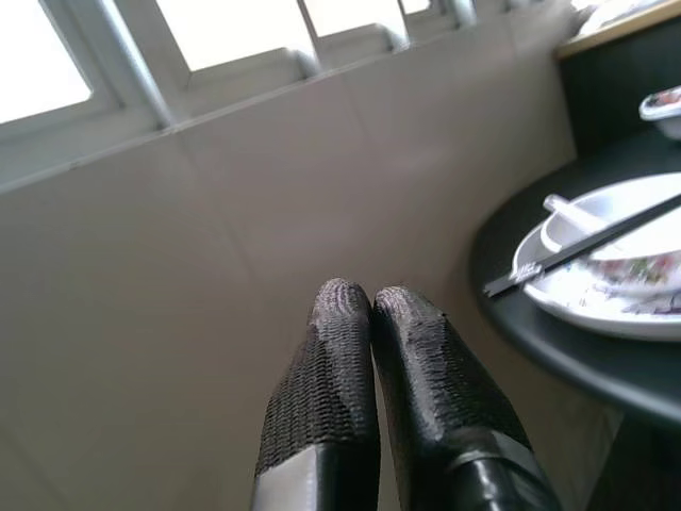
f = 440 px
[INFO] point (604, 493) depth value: 83.3 cm
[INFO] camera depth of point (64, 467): 28.6 cm
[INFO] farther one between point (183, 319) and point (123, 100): point (123, 100)
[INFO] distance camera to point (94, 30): 38.3 cm
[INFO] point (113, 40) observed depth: 39.1 cm
